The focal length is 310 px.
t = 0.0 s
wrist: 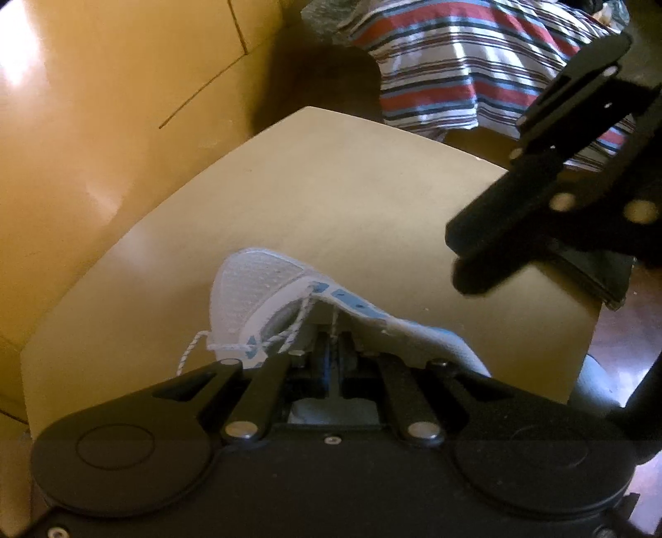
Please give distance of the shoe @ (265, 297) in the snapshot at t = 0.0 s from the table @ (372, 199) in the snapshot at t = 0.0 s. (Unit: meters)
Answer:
0.179 m
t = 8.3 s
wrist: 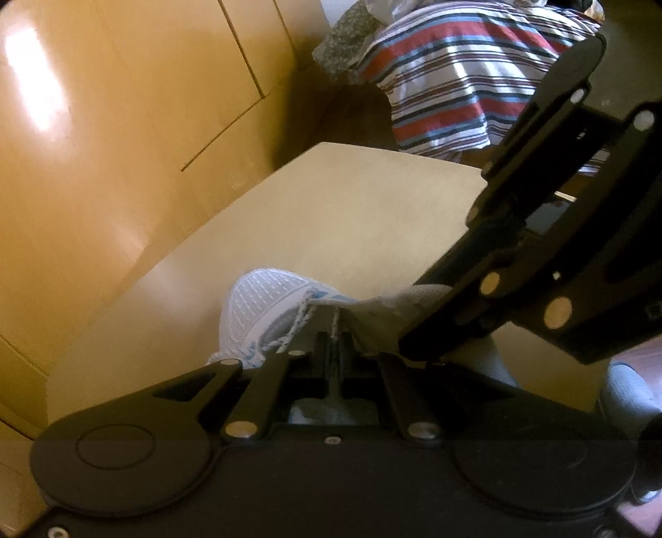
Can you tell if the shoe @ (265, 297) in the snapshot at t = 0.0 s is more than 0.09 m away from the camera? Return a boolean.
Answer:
true
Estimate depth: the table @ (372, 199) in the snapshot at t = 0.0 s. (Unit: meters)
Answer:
0.318 m
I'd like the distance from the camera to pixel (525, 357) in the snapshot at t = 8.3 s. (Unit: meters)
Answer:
0.174 m
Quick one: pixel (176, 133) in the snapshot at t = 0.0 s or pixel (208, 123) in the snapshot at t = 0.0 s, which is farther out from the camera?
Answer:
pixel (208, 123) in the snapshot at t = 0.0 s
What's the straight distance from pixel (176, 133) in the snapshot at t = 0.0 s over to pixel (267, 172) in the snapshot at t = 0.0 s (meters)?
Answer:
0.244 m
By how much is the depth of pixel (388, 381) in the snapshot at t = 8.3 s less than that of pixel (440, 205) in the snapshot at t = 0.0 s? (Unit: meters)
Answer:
0.221 m
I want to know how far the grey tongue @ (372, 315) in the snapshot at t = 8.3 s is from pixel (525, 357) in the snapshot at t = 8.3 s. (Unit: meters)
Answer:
0.130 m
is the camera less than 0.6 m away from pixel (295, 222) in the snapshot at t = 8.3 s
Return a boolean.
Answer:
true
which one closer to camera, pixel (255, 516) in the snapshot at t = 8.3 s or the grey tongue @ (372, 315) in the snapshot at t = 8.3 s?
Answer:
pixel (255, 516) in the snapshot at t = 8.3 s
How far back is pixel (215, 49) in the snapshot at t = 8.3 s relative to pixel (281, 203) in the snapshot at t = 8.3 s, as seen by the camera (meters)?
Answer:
0.137 m
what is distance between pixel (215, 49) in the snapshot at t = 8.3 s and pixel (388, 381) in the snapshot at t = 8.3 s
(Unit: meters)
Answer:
0.779 m
